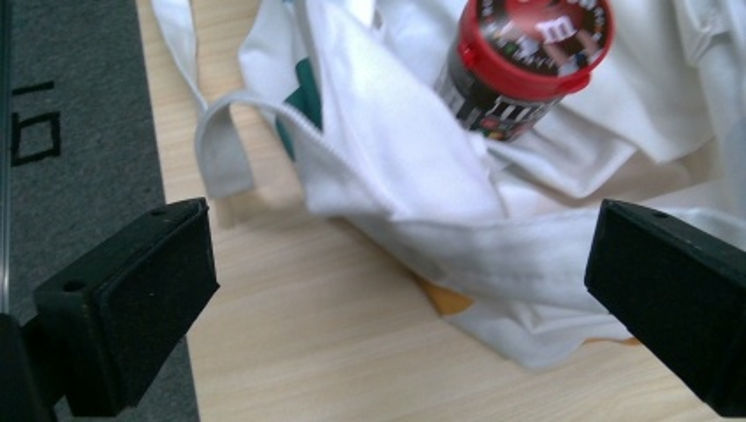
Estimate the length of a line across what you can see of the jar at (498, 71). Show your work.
Physical span ≈ 6.2 cm
Edge pixels: (447, 71), (592, 71)
Span in pixels = 592 - 447 = 145 px
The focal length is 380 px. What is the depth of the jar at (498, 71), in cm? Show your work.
Depth = focal length · physical span / span in pixels = 380 · 6.2 / 145 = 16.2 cm
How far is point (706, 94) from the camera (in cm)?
17.9
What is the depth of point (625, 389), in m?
0.203
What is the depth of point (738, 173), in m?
0.153
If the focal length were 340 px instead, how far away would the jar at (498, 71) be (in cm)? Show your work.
Depth = focal length · physical span / span in pixels = 340 · 6.2 / 145 = 14.5 cm
